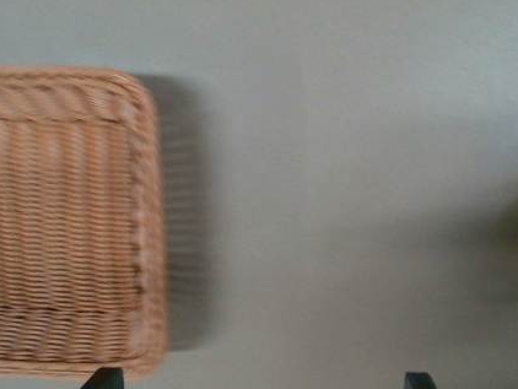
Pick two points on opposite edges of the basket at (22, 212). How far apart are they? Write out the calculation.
Real size ≈ 24.5 cm
Opposite edges: (33, 68), (33, 373)
Apparent size = 373 - 68 = 305 px
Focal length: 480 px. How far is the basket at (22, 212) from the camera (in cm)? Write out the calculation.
Distance from the camera = focal length × real size / apparent size = 480 × 24.5 / 305 = 38.6 cm
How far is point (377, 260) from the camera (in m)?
0.427
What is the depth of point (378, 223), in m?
0.421
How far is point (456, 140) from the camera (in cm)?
40.7
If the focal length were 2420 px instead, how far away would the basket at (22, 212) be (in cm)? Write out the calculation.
Distance from the camera = focal length × real size / apparent size = 2420 × 24.5 / 305 = 194.4 cm
